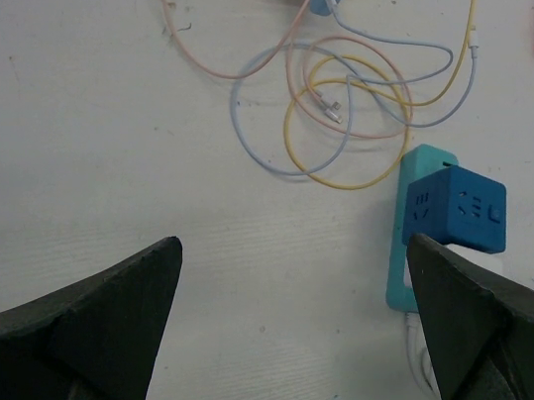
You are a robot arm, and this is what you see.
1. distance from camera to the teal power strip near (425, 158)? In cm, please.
about 36.5 cm
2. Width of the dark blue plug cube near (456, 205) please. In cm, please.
about 8.0 cm
